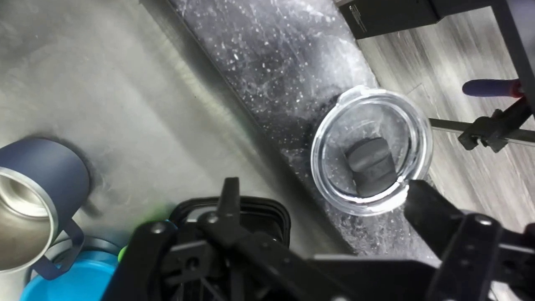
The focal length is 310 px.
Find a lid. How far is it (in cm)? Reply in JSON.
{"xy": [372, 144], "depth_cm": 21.1}
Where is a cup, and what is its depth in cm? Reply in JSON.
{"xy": [45, 183], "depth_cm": 26.4}
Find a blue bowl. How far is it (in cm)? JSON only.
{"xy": [80, 285], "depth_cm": 34.9}
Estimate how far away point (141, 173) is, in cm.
33.7
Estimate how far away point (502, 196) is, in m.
1.461
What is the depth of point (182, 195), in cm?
35.2
